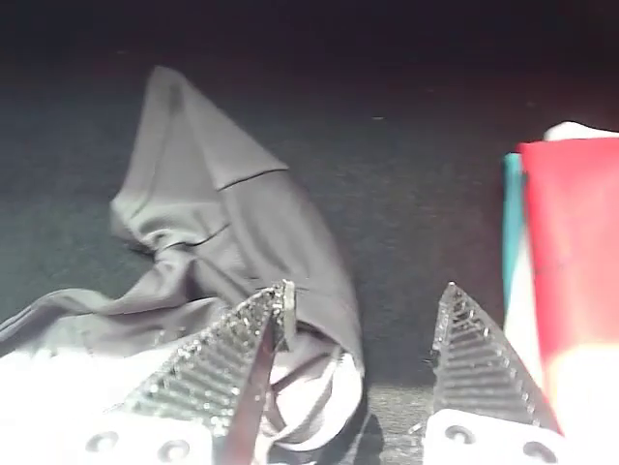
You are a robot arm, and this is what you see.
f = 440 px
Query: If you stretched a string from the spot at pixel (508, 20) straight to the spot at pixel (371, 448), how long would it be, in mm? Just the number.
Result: 262
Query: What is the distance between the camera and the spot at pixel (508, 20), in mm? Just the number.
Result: 269
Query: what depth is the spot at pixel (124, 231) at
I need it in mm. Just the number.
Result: 274
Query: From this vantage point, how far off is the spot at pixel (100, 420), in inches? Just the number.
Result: 2.5
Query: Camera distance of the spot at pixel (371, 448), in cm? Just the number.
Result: 24.1
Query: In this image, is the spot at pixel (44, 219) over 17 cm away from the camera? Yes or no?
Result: yes
